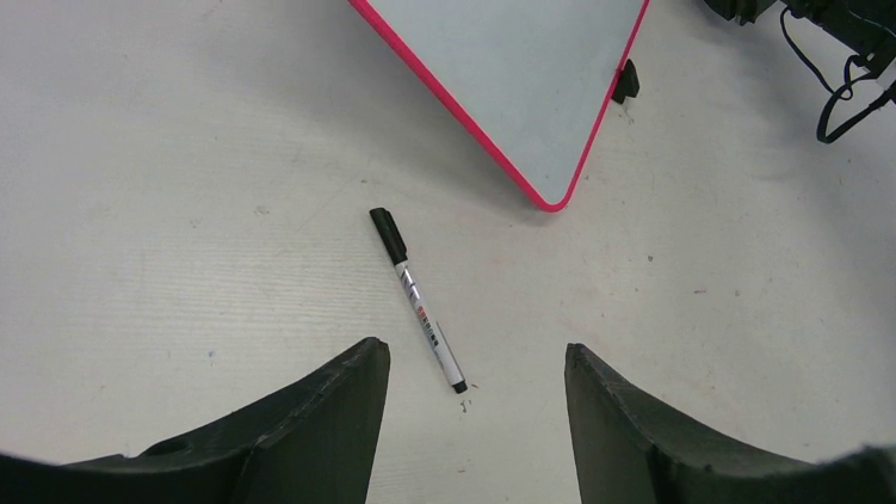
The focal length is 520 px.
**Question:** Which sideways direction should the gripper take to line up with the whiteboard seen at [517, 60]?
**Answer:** right

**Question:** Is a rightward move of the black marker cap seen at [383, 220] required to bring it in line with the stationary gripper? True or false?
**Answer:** True.

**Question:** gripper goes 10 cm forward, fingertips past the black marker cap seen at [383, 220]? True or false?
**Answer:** False.

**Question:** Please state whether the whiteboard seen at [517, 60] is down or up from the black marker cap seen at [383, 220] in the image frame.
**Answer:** up

